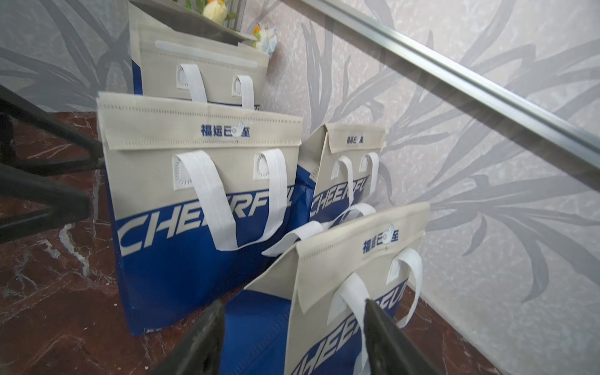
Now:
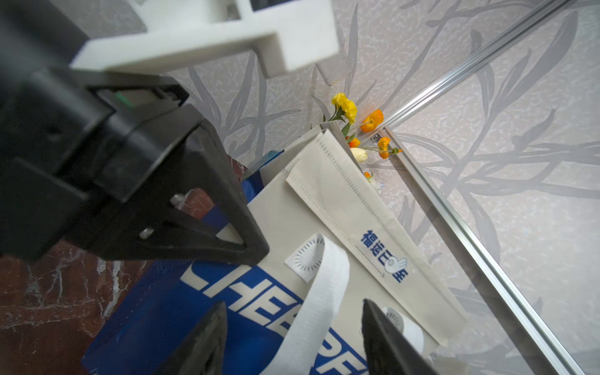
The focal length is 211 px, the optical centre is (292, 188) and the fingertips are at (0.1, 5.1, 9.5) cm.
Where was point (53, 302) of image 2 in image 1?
[34, 290]
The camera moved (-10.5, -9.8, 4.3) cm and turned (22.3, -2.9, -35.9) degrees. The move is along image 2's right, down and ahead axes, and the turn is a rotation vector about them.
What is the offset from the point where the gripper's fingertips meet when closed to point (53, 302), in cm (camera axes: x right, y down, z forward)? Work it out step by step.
Match in image 1: (34, 290)
Lens distortion: small
With the camera's turn undone = (34, 290) rotated by (-22.3, 2.9, 35.9) degrees = (-3, 197)
Shift in y = 197 - 302 = -105 px
Pixels from centre = 197 - 188 = 9 px
Depth = (focal length * move down - pixels from centre * move ahead) / shift = (211 * (-9.8) - 9 * 4.3) / (-105) = (-2067.8 - 38.7) / (-105) = -2106.5 / (-105) = 20.1 cm
Right of the camera ≈ -22.9 cm
Down from the camera ≈ 10.2 cm
Offset = (right, down, depth) - fingertips = (-22.9, 10.2, 20.1) - (0.1, 5.1, 9.5) = (-23.0, 5.1, 10.6) cm
Between the fingers? no
